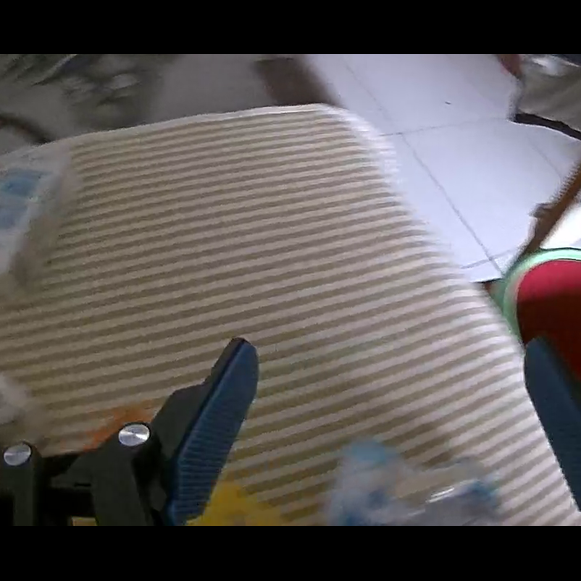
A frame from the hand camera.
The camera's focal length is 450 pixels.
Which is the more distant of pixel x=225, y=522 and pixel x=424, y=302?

Pixel x=424, y=302, it's more distant.

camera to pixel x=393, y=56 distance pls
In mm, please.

1814 mm or so.

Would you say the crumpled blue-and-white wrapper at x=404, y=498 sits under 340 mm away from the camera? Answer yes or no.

yes

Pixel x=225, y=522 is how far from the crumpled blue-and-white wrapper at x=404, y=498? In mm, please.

The distance is about 84 mm.

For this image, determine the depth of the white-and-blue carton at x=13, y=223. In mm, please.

Approximately 251 mm.

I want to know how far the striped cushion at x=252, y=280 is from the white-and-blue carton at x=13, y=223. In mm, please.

It comes to 168 mm.

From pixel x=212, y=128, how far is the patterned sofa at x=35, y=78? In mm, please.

240 mm

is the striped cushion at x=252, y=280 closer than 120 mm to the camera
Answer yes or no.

no

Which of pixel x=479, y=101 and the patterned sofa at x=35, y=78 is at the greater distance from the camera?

Pixel x=479, y=101, I'd say.

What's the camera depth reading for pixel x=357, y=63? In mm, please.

Depth: 1751 mm.

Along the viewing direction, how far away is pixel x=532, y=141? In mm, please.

About 1574 mm from the camera.

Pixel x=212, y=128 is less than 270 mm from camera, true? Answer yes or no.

no

